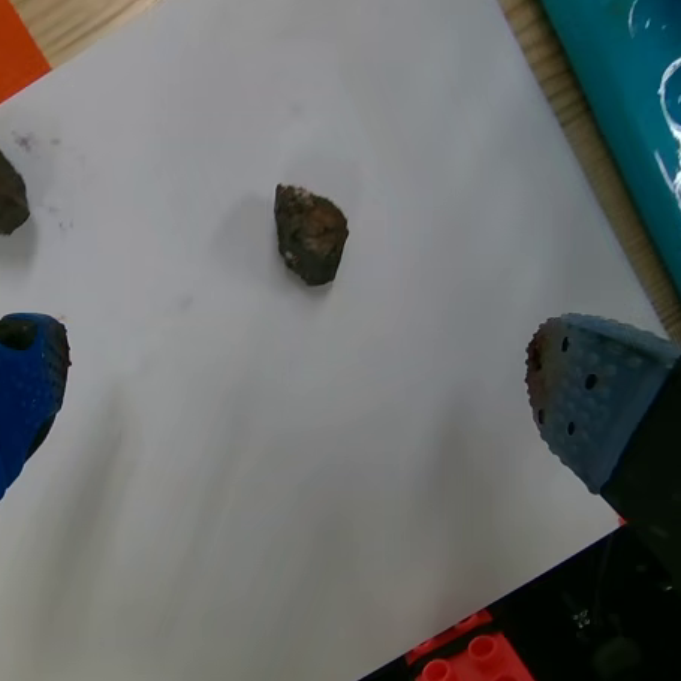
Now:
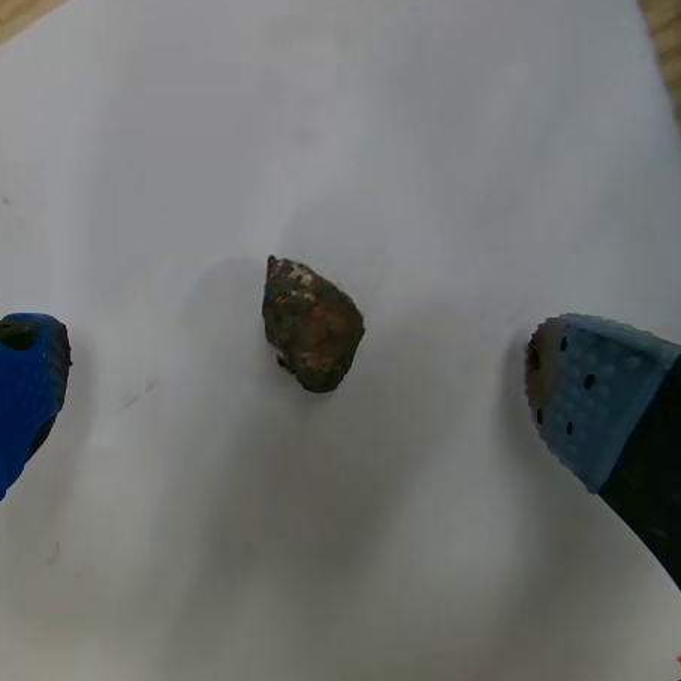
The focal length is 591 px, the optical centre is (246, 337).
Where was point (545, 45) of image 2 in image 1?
[449, 42]
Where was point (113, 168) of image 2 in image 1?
[161, 133]
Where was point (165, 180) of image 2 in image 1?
[199, 140]
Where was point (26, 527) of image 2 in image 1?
[88, 426]
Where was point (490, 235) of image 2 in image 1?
[428, 170]
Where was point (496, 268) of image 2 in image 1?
[434, 194]
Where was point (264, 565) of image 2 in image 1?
[282, 445]
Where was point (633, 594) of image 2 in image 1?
hidden
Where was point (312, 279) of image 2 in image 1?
[309, 195]
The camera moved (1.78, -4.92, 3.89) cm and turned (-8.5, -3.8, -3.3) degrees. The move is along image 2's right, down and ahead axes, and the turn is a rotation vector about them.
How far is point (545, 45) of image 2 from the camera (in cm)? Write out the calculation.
Match in image 1: (449, 42)
Lens distortion: small
Without the rotation = (449, 42) rotated by (8.5, 3.8, 3.3) degrees = (537, -72)
Shift in y = -72 - 45 = -117 px
Pixels from centre = -72 - 337 = -409 px
Depth = (focal length * move down - pixels from centre * move ahead) / shift = (591 * (-4.92) - (-409) * 3.89) / (-117) = (-2907.72 - (-1591.01)) / (-117) = -1316.71 / (-117) = 11.3 cm
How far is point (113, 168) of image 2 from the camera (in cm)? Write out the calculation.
Match in image 1: (161, 133)
Lens distortion: small
Without the rotation = (161, 133) rotated by (8.5, 3.8, 3.3) degrees = (212, 27)
Shift in y = 27 - 168 = -141 px
Pixels from centre = 27 - 337 = -310 px
Depth = (focal length * move down - pixels from centre * move ahead) / shift = (591 * (-4.92) - (-310) * 3.89) / (-141) = (-2907.72 - (-1205.9)) / (-141) = -1701.82 / (-141) = 12.1 cm
